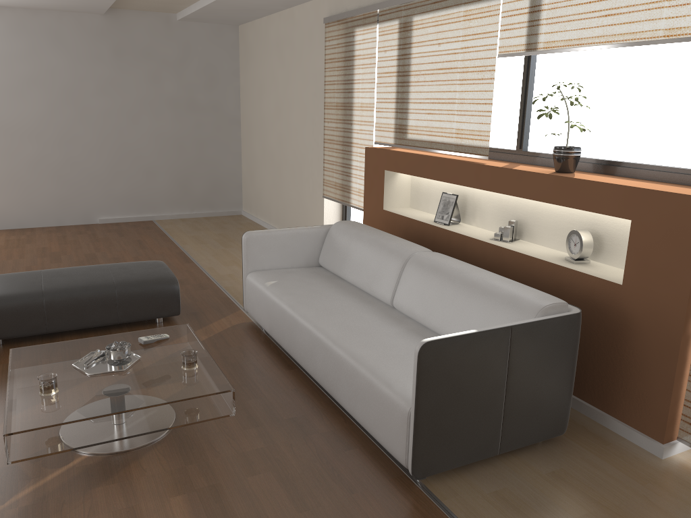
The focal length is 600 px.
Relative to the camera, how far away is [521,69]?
12.4 ft

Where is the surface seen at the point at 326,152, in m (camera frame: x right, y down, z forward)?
(-0.19, -1.04, 5.81)

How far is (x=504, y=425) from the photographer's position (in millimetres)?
2612

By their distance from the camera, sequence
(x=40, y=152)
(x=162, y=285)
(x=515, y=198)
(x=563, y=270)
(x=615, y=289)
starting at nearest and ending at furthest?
(x=615, y=289), (x=563, y=270), (x=515, y=198), (x=162, y=285), (x=40, y=152)

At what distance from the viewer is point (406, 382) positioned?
2581 mm

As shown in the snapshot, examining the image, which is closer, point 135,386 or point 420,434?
point 420,434

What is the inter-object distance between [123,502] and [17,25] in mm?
6345

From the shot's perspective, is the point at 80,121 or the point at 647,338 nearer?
the point at 647,338

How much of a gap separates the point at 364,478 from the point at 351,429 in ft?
1.31

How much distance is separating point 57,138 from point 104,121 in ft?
1.90

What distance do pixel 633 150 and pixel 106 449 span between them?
2978mm

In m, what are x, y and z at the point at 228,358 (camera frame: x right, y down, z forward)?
(-0.72, 0.62, 3.70)

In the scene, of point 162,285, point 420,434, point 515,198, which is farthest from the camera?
point 162,285

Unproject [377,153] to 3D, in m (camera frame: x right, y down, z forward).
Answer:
(0.26, -0.84, 4.78)

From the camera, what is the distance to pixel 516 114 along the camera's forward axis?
3852 mm

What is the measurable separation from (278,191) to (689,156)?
4.93 metres

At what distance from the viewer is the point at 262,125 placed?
7.40m

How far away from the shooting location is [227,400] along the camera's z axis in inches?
108

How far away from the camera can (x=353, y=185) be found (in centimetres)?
536

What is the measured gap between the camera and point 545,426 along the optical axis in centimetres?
274

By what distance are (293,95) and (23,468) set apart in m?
4.79

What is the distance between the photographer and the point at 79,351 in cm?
302
